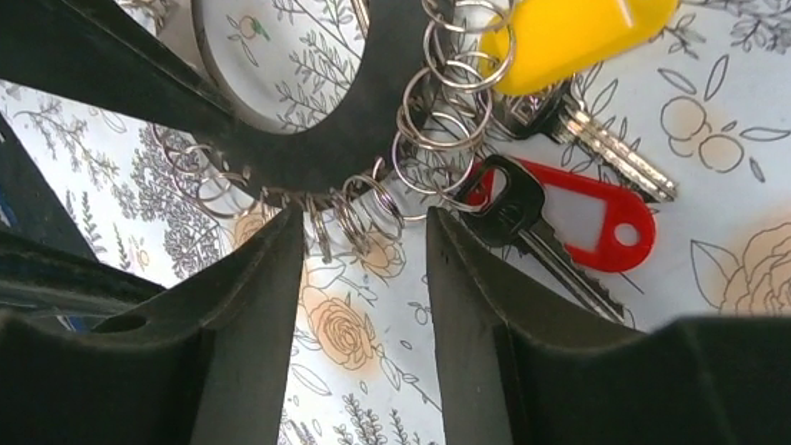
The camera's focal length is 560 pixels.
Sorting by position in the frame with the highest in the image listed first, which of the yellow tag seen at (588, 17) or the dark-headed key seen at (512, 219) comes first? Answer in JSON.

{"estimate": "the yellow tag"}

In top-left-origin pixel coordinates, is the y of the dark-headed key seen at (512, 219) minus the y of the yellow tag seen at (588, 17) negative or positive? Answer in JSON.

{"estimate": "positive"}

